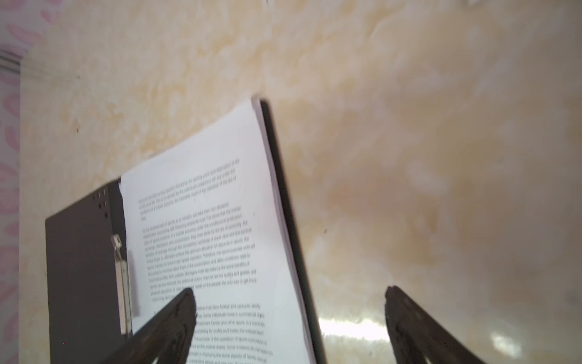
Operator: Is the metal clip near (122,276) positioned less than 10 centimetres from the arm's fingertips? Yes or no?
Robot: No.
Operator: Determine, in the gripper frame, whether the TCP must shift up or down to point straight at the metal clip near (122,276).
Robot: Down.
